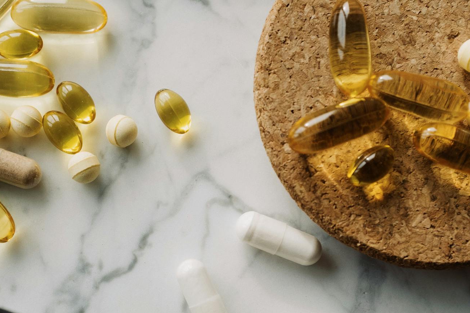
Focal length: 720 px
From one end to the other, the golden oval fish oil capsule near (x=337, y=124) is roughly 2 cm.
The distance between the lens and the white gelatin capsule near (x=278, y=238) is 17 cm.
The longest side of the white gelatin capsule near (x=278, y=238) is approximately 2 cm.
